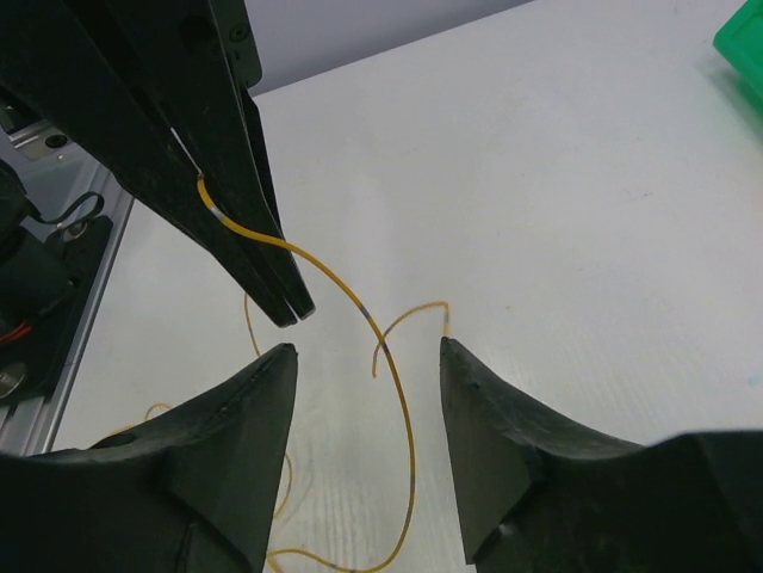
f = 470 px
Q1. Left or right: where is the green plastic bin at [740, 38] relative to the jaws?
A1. right

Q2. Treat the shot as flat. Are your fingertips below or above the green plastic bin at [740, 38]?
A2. below

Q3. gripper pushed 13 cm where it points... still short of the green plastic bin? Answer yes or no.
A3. yes

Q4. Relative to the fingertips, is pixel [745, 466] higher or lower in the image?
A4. lower

